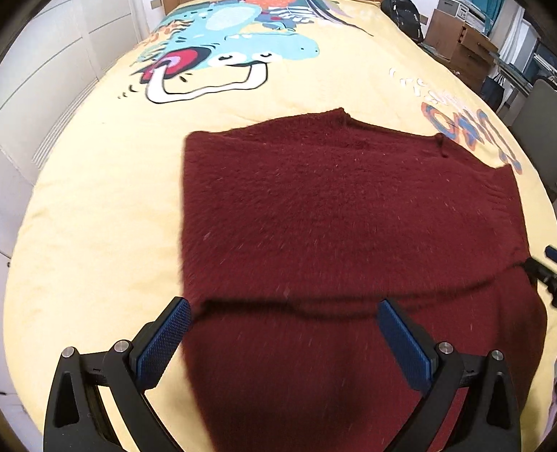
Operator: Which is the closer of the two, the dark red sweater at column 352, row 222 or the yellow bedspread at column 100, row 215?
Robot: dark red sweater
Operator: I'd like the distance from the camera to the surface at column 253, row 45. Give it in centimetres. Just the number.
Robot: 42.0
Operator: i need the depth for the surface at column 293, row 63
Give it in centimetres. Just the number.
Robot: 35.6
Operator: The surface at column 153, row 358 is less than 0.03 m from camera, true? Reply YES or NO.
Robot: NO
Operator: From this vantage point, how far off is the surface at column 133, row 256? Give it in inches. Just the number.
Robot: 7.4
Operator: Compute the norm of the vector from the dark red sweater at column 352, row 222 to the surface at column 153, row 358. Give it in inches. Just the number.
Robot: 6.3
